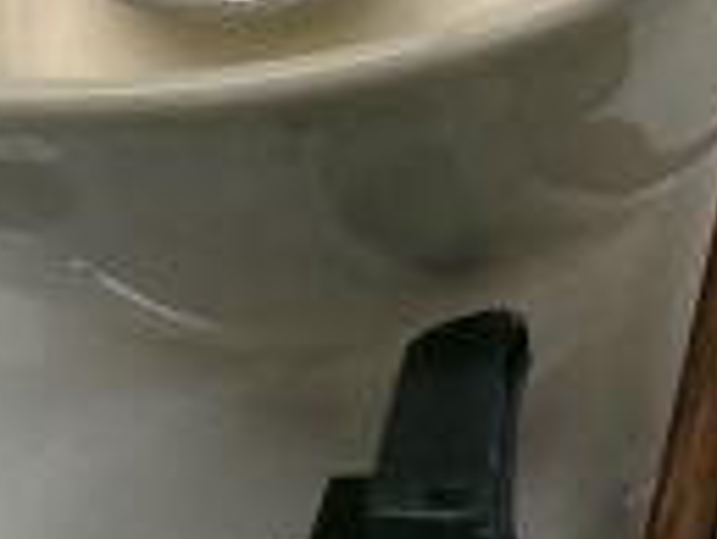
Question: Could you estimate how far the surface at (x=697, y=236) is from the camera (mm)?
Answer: 138

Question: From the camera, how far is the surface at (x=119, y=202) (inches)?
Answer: 3.2

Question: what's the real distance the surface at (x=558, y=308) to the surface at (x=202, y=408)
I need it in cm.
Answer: 4.1

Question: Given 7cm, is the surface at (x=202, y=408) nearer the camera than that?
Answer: No.

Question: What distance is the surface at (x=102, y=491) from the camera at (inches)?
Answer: 5.3

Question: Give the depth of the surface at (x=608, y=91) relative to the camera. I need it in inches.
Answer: 3.1

